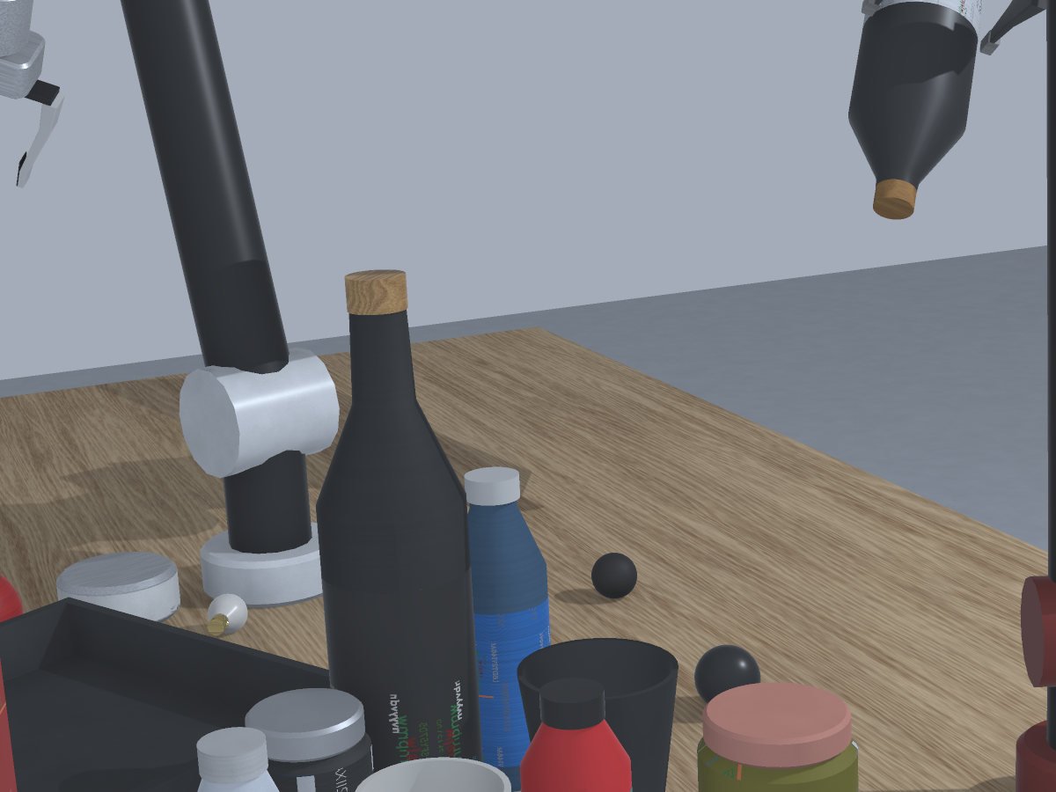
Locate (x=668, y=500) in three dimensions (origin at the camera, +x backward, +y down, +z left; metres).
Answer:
(-1.529, 0.087, -0.117)

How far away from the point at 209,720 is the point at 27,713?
0.12 meters

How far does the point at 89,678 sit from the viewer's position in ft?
3.95

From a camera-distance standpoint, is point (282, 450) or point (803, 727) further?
point (282, 450)

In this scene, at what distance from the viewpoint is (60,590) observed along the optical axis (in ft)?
4.25

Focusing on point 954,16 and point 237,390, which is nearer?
point 237,390

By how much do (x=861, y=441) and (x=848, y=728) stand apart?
3466mm

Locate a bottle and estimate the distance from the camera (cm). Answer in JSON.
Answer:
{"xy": [397, 550], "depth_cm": 89.3}

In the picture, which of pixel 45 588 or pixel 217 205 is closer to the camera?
pixel 217 205

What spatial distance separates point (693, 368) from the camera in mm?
5070

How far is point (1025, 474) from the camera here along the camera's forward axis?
12.921 ft

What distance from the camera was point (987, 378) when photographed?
15.687 feet

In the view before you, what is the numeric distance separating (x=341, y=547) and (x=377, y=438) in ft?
0.19

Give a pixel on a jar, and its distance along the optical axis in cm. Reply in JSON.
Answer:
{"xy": [314, 740], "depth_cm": 86.0}

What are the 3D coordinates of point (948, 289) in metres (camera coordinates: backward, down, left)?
(-5.983, -0.348, -1.368)

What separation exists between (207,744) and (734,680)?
1.270 ft

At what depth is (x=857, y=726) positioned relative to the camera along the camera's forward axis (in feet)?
3.53

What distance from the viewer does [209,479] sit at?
5.454 ft

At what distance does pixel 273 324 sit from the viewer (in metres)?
1.32
